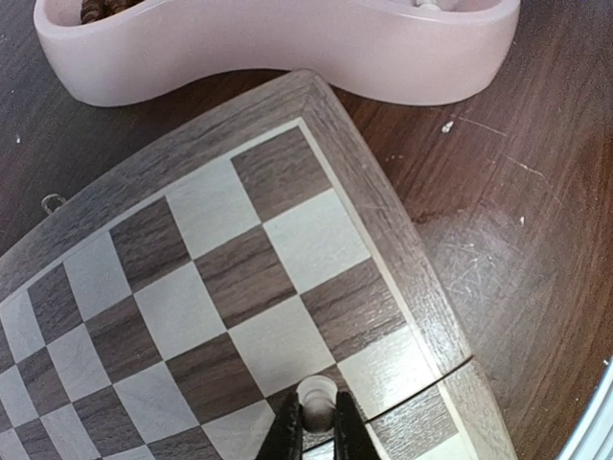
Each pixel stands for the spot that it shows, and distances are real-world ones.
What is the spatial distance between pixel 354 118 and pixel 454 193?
0.204 feet

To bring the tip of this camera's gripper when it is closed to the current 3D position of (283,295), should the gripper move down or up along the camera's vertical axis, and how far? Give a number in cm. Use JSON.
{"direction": "up", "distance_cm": 3.2}

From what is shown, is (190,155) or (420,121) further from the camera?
(420,121)

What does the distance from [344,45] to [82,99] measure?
155 millimetres

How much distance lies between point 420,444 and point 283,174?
0.406ft

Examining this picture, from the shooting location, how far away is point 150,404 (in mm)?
110

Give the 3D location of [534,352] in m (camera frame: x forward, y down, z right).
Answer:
(0.141, 0.061, 0.120)

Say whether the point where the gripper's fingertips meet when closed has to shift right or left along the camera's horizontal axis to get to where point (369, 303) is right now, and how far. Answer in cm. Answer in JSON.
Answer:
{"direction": "right", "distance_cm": 1.9}

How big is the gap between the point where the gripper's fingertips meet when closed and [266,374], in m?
0.028

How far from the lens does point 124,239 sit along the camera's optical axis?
119 mm

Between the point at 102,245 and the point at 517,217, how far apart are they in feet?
0.666

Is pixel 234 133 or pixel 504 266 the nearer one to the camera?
pixel 234 133

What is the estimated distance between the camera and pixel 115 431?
10.8 cm

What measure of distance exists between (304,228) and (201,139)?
0.057 meters

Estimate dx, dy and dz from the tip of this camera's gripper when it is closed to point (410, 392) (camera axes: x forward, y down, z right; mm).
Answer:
(20, 7, 36)

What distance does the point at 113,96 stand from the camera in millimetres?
143

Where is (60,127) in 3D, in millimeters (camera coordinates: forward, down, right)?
(150, -70, -158)

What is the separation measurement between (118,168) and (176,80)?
0.197ft

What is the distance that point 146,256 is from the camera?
0.118 meters

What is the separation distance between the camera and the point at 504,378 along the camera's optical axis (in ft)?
0.456

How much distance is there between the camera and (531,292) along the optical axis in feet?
0.475

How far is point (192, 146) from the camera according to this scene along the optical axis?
124 mm

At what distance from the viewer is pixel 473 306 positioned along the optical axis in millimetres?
143

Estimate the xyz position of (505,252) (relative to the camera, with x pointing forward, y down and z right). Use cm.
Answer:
(14.7, 0.7, 9.8)
